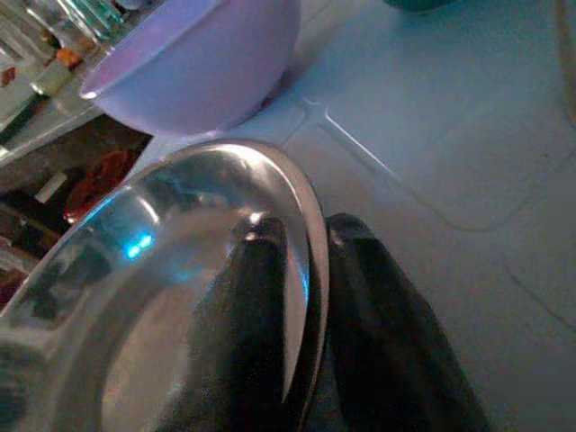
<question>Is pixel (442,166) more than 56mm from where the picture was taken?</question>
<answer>yes</answer>
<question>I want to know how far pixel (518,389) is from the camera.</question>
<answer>about 74mm</answer>
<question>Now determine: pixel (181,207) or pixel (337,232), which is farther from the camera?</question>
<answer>pixel (181,207)</answer>
